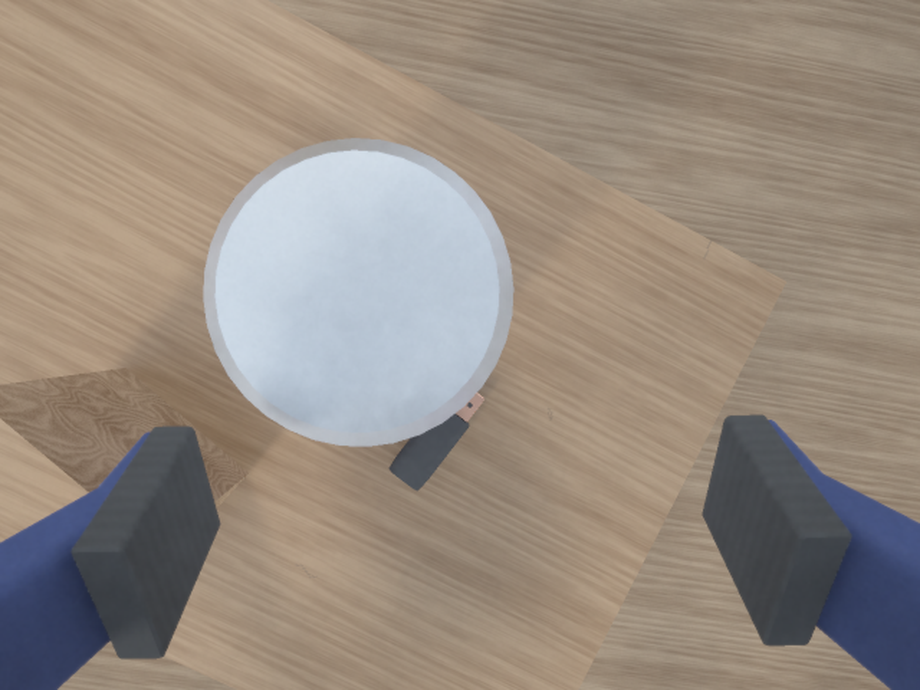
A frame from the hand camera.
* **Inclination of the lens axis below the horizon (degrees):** 86
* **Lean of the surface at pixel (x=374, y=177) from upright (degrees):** 90
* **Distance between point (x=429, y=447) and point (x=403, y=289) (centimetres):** 11.6
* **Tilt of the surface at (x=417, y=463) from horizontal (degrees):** 0
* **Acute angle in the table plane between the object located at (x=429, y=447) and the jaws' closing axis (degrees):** 51
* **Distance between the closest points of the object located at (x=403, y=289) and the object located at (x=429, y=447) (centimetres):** 0.5
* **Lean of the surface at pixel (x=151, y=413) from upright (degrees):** 0
